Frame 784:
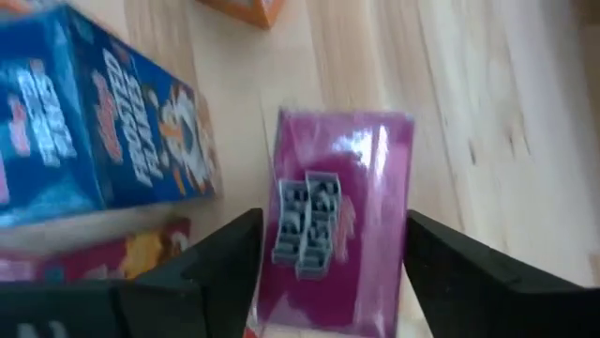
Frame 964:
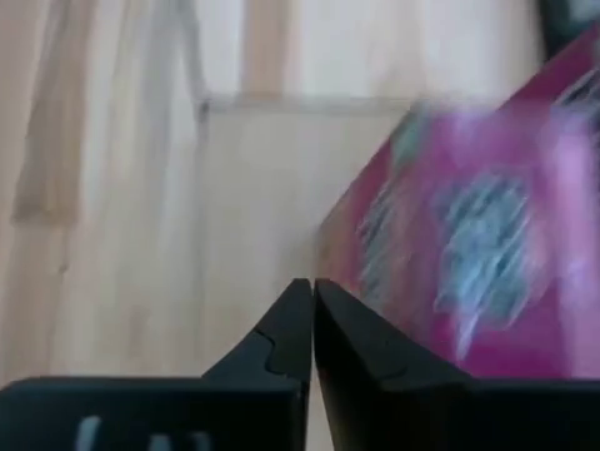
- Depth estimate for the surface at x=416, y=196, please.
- 11.3 cm
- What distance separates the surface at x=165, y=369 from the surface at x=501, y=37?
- 33.2 cm
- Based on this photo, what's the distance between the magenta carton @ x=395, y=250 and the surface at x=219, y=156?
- 12.3 cm
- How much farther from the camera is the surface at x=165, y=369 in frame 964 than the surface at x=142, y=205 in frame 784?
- 10.6 cm
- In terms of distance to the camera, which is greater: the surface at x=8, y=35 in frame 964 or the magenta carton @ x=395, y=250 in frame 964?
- the surface at x=8, y=35 in frame 964
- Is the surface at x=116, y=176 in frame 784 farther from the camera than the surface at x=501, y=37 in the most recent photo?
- no
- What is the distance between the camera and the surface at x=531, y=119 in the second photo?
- 11.2 cm
